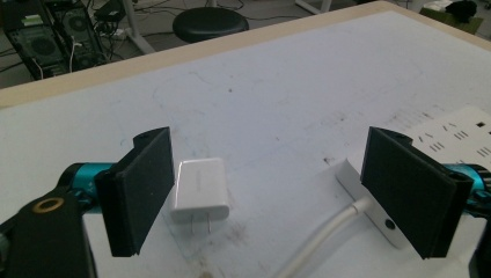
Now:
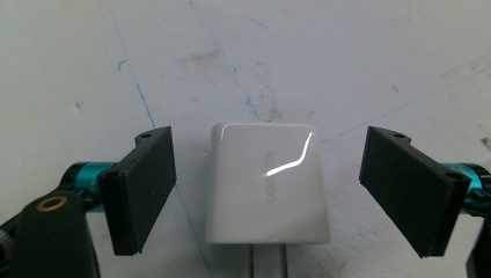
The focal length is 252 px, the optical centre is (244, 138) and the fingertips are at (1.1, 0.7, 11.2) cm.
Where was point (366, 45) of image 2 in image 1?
[261, 117]
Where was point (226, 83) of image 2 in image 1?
[181, 146]
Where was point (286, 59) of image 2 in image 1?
[215, 129]
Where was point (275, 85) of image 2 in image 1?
[208, 143]
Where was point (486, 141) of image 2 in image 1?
[326, 159]
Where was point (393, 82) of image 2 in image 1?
[275, 135]
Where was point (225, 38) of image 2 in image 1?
[181, 122]
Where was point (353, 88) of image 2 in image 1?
[253, 140]
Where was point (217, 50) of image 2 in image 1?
[176, 129]
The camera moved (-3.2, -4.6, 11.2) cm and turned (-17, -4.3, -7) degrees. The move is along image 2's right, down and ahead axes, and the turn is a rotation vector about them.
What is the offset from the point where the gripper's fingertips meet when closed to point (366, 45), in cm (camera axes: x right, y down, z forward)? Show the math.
In image 1: (261, 117)
Lens distortion: small
With the camera's turn undone = (261, 117) rotated by (17, 4.3, 7) degrees = (290, 41)
Shift in x = 290 − 366 = -76 px
Pixels from centre = 290 − 244 = 46 px
Depth = (focal length × move right − pixels from centre × move ahead) / shift = (252 × (-3.2) − 46 × 11.2) / (-76) = (-806.4 − 515.2) / (-76) = -1321.6 / (-76) = 17.4 cm
Right of the camera = (x − centre x) × depth / focal length = (366 − 244) × 17.4 / 252 = 8.4 cm
Down from the camera = (y − centre y) × depth / focal length = (45 − 138) × 17.4 / 252 = -6.4 cm
From the fingertips = (right, down, depth) − fingertips = (8.4, -6.4, 17.4) − (1.1, 0.7, 11.2) = (7.3, -7.1, 6.2) cm
If I closed now, would that point be between the fingertips? no
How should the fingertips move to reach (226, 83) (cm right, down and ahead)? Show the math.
In image 1: (181, 146)
Lens distortion: small
With the camera's turn undone = (181, 146) rotated by (17, 4.3, 7) degrees = (203, 63)
Shift in x = 203 − 226 = -23 px
Pixels from centre = 203 − 244 = -41 px
Depth = (focal length × move right − pixels from centre × move ahead) / shift = (252 × (-3.2) − (-41) × 11.2) / (-23) = (-806.4 − (-459.2)) / (-23) = -347.2 / (-23) = 15.1 cm
Right of the camera = (x − centre x) × depth / focal length = (226 − 244) × 15.1 / 252 = -1.1 cm
Down from the camera = (y − centre y) × depth / focal length = (83 − 138) × 15.1 / 252 = -3.3 cm
From the fingertips = (right, down, depth) − fingertips = (-1.1, -3.3, 15.1) − (1.1, 0.7, 11.2) = (-2.2, -4.0, 3.9) cm
If I closed now, would that point be between the fingertips? no
